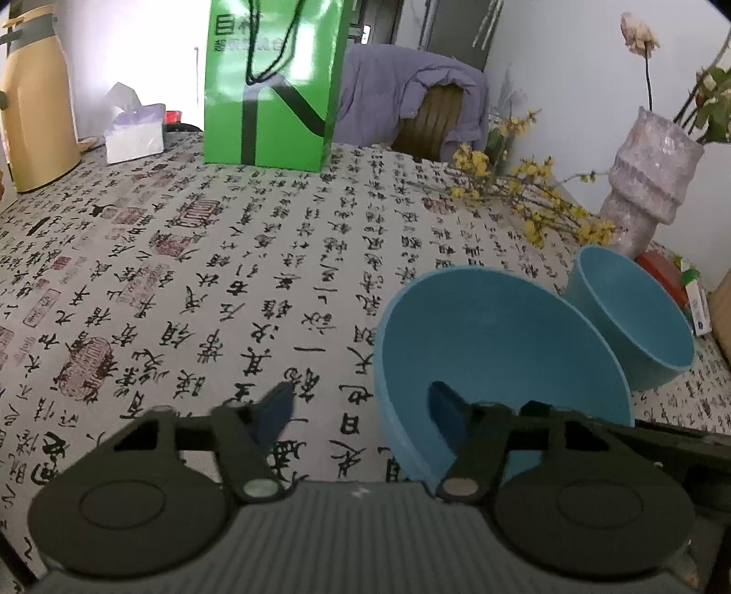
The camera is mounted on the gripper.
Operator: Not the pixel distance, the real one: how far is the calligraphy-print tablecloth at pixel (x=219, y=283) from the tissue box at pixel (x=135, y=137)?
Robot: 14.9 inches.
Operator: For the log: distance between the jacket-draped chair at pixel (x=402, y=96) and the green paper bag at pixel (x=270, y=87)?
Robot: 29.0 inches.
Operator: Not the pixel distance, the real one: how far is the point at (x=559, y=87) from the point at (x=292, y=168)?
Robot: 62.3 inches.
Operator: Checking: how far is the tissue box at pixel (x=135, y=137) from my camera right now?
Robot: 16.2 inches.
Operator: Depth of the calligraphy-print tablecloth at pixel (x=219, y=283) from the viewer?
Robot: 10.6 inches.
